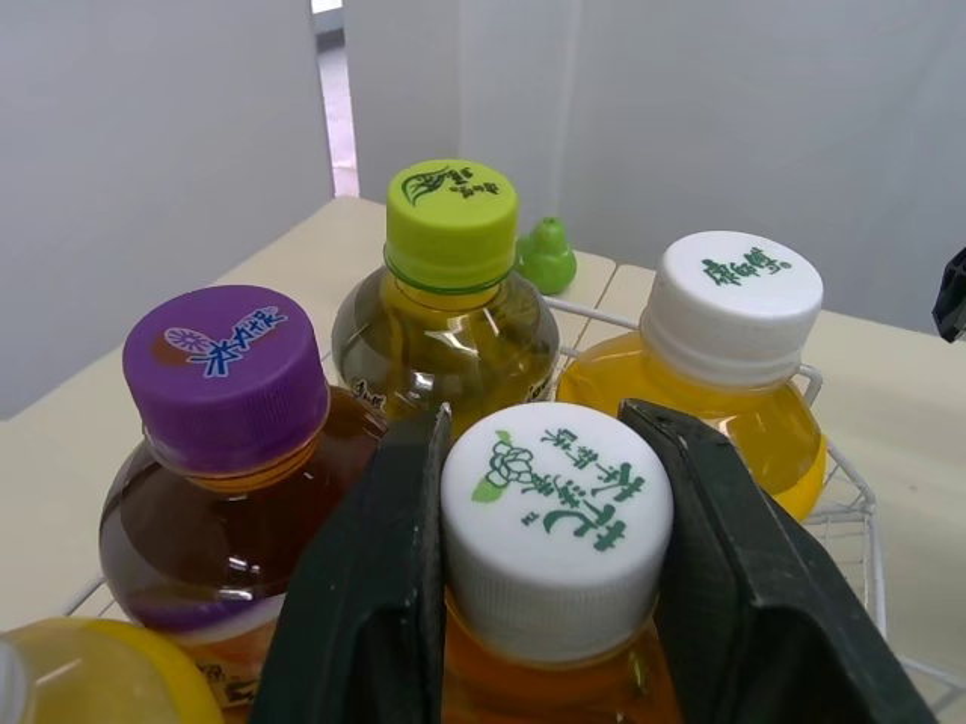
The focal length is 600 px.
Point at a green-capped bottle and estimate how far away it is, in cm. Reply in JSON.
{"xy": [449, 227], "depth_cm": 12.7}
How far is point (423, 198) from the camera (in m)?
0.132
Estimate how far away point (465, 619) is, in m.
0.079
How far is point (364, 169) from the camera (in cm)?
92.8
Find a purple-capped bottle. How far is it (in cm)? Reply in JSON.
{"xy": [227, 362], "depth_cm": 9.4}
